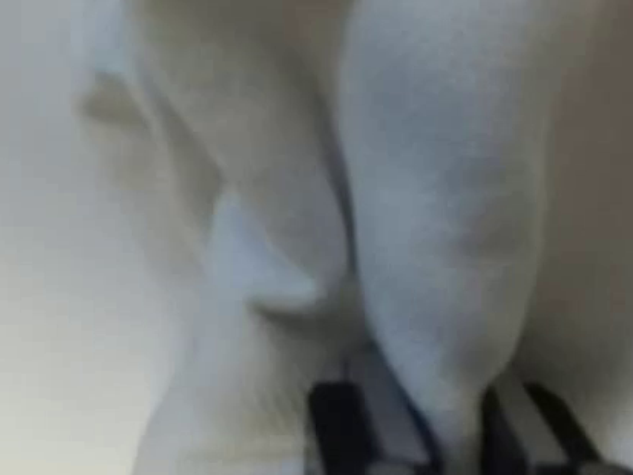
Question: Roughly how far is the spot at column 22, row 460 from the towel located at column 448, row 163 in the actual scene, in millimeters? Format: JSON
Answer: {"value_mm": 102}

Question: How far does the spot at column 2, row 276 lie from the point of view of this shot, in millimeters? Format: JSON
Answer: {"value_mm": 193}

Question: Is the spot at column 14, row 389 in excess of 460 millimetres from the lens? Format: JSON
Answer: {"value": false}

Question: What is the distance between the camera and the towel located at column 448, row 163, in millimeters? Format: JSON
Answer: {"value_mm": 154}

Question: Next: the spot at column 471, row 63 or the spot at column 78, row 140, which is closer to the camera? Format: JSON
Answer: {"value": "spot at column 471, row 63"}

Question: Tell me whether the spot at column 506, row 268 is closer to the camera than the spot at column 22, row 460. Format: JSON
Answer: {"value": true}

